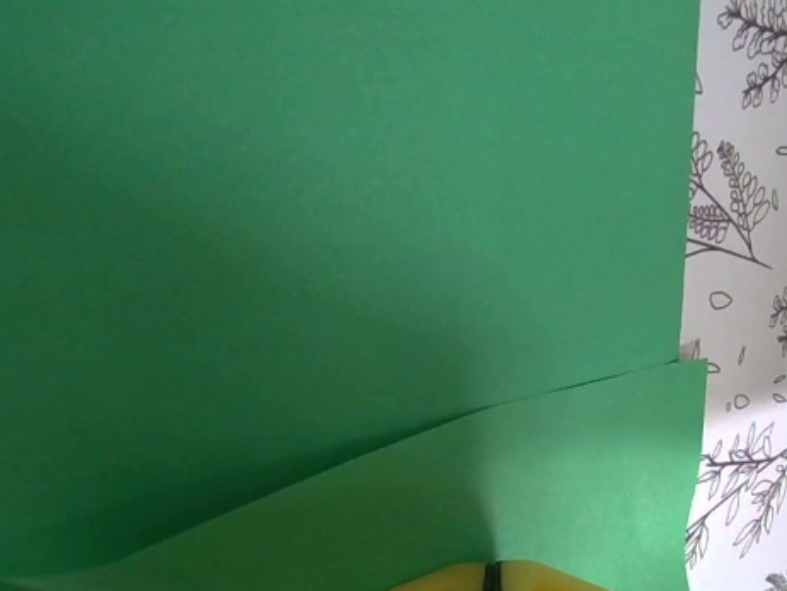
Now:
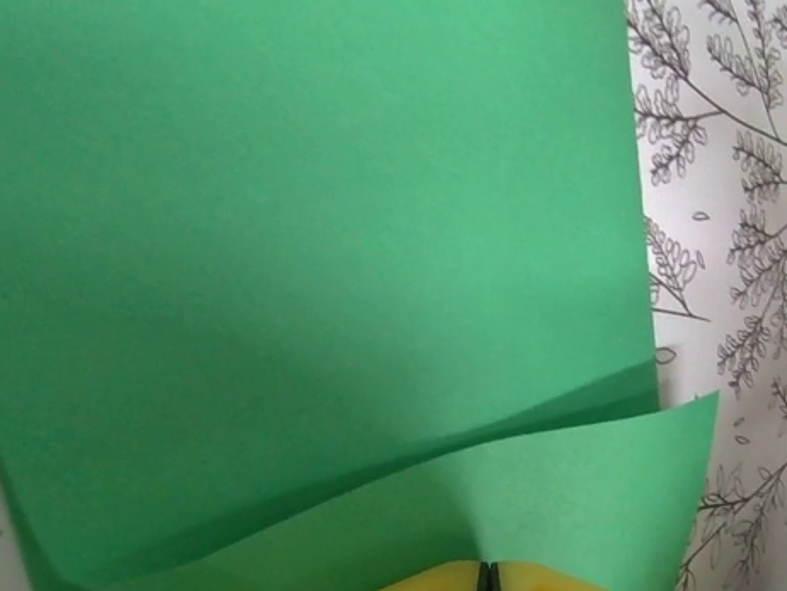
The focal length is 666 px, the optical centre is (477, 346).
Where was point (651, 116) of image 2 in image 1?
[754, 26]
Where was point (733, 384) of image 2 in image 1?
[782, 339]
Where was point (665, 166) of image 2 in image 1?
[758, 87]
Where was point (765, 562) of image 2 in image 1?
[777, 523]
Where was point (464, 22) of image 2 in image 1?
out of view
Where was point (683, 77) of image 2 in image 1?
out of view
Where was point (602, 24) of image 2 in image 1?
out of view
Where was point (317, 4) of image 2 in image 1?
out of view
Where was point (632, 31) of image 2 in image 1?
out of view
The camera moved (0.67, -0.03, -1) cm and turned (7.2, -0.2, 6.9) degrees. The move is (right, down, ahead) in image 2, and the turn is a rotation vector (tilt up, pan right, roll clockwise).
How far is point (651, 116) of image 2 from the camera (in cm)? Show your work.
In image 1: (754, 26)
Lens distortion: small
Corrected for the turn = (754, 26) rotated by (-7.2, 0.2, -6.9) degrees = (709, 94)
Shift in x = 709 − 651 = 58 px
Pixels from centre = 709 − 477 = 232 px
Depth = (focal length × move right − pixels from centre × move ahead) ÷ shift = (666 × 0.67 − 232 × (-1)) ÷ 58 = (446.22 − (-232)) ÷ 58 = 678.22 ÷ 58 = 11.7 cm
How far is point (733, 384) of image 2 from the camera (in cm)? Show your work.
In image 1: (782, 339)
Lens distortion: small
Corrected for the turn = (782, 339) rotated by (-7.2, 0.2, -6.9) degrees = (788, 386)
Shift in x = 788 − 733 = 55 px
Pixels from centre = 788 − 477 = 311 px
Depth = (focal length × move right − pixels from centre × move ahead) ÷ shift = (666 × 0.67 − 311 × (-1)) ÷ 55 = (446.22 − (-311)) ÷ 55 = 757.22 ÷ 55 = 13.8 cm
